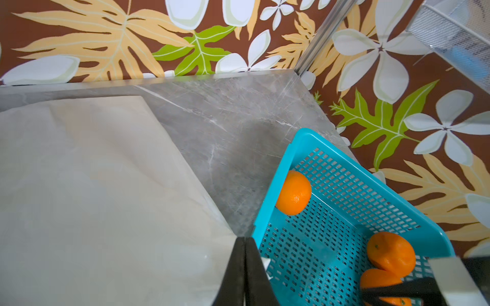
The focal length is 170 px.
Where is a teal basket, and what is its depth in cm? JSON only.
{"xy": [314, 243], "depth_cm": 32.6}
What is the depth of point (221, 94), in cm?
42.4
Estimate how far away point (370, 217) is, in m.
0.354
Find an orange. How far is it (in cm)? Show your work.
Pixel: (295, 194)
Endpoints: (288, 214), (303, 174)
Size in pixels = sqrt((303 - 288)^2 + (214 - 174)^2) = 43 px
True size: about 7.3 cm
Depth = focal length * true size / size in pixels = 170 * 7.3 / 43 = 28.9 cm
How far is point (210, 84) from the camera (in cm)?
42.6
